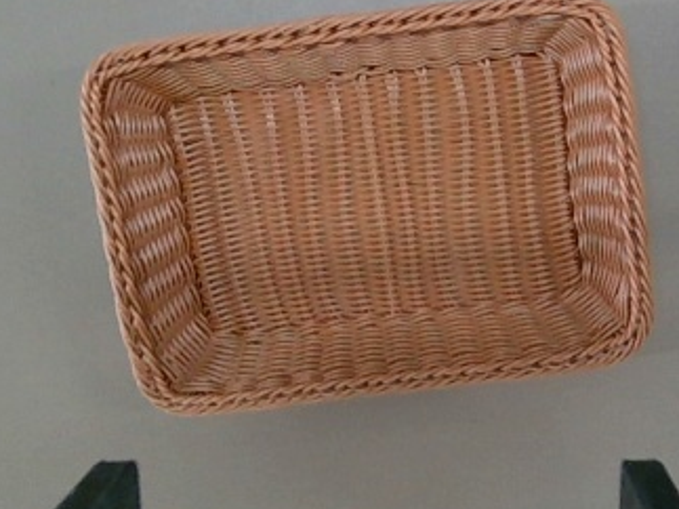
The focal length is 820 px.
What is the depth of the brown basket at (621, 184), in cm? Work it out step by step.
Actual size ≈ 33.1 cm
Edges: (103, 237), (639, 171)
Size in pixels = √((639 - 103)² + (237 - 171)²) = 540 px
Depth = focal length · actual size / size in pixels = 820 · 33.1 / 540 = 50.3 cm
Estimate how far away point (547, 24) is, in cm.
50.9
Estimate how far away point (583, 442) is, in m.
0.60
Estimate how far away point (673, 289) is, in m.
0.59
